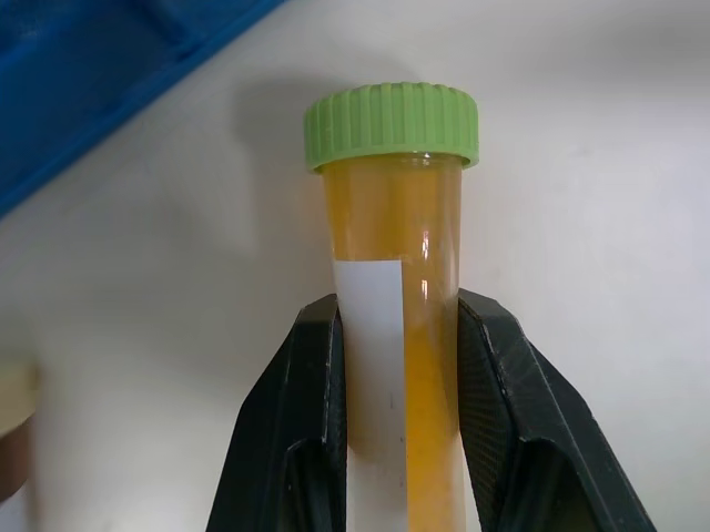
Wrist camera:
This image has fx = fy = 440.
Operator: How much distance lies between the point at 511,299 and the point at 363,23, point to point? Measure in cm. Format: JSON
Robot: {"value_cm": 7.5}
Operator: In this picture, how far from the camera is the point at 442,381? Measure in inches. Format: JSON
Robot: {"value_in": 3.2}
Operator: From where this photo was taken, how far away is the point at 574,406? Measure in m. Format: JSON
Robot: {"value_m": 0.062}
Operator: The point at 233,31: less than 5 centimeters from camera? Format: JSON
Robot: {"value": false}
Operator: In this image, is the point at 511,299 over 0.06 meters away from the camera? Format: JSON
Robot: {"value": true}
